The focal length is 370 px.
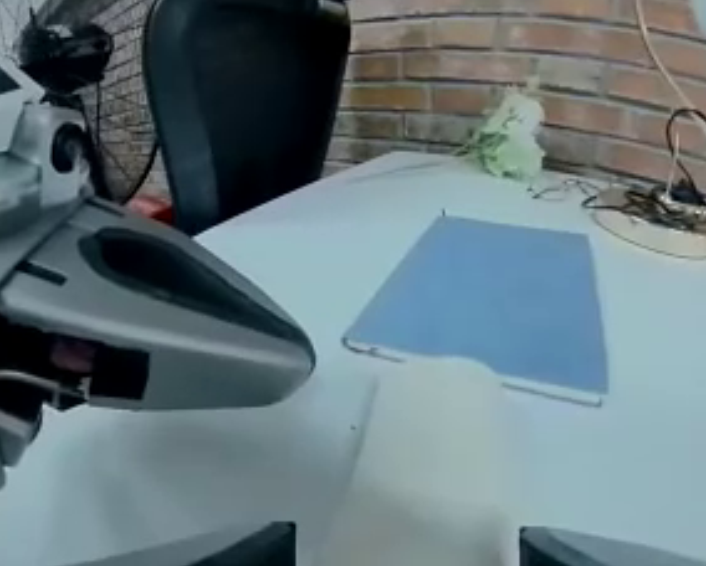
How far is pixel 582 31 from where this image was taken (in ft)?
1.581

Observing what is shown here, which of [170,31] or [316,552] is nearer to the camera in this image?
[316,552]

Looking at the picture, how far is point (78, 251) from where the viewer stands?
4.25 inches

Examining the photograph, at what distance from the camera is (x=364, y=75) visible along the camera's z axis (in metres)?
0.746

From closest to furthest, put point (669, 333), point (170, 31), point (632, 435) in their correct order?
point (632, 435) → point (669, 333) → point (170, 31)

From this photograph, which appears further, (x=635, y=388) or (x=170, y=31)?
(x=170, y=31)

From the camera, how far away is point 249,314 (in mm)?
143

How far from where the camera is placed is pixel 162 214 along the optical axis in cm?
127.2

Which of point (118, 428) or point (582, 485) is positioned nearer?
point (582, 485)

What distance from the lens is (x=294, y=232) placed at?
1.275 ft

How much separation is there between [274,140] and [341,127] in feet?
1.115

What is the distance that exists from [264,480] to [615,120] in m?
0.676

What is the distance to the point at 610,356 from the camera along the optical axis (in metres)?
0.191

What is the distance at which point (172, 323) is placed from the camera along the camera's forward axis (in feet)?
0.352

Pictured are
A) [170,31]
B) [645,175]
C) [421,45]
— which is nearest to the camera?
[170,31]

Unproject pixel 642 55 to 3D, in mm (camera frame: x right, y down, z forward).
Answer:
(418, -367, 443)

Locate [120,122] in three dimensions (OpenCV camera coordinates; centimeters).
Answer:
(-94.8, -67.0, 142.7)

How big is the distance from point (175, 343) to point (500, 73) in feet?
2.246

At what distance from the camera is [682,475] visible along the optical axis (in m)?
0.117

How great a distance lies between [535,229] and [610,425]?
22.5 centimetres

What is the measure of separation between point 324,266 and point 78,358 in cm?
22.9

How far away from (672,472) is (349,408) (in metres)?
0.160

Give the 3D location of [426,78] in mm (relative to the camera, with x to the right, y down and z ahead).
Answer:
(127, -389, 673)
